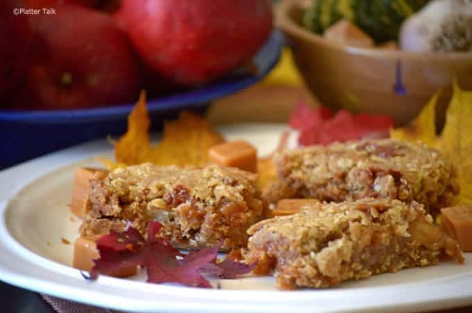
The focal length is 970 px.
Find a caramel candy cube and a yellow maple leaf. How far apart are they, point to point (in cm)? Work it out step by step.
Caramel candy cube: at (92, 254), depth ≈ 33.8 cm
Yellow maple leaf: at (172, 142), depth ≈ 45.8 cm
Gap in the image plane ≈ 4.5 cm
Depth gap = 45.8 − 33.8 = 12.0 cm
Straight-line distance = √(gap in the image plane² + depth gap²) = √(4.5² + 12.0²) = 12.8 cm
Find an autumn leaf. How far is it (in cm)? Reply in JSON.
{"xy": [161, 259], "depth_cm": 33.4}
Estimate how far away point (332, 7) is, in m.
0.52
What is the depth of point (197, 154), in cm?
45.2
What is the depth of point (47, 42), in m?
0.46
